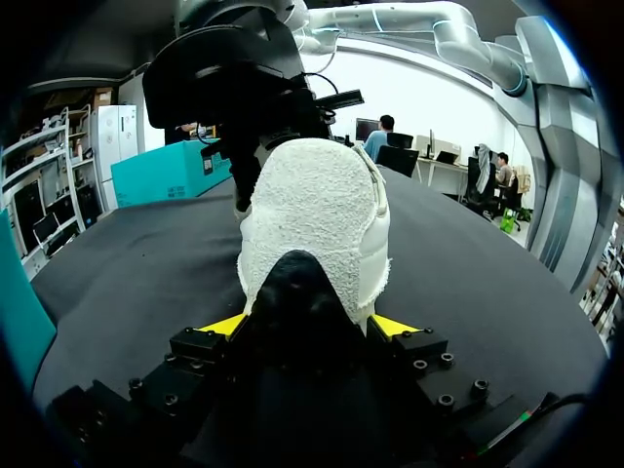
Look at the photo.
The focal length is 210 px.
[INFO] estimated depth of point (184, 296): 14.9 cm
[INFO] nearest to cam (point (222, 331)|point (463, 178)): Point (222, 331)
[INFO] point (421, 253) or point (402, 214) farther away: Point (402, 214)
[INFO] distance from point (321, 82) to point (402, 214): 308.1 cm
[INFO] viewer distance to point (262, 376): 8.5 cm
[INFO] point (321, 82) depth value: 240.2 cm
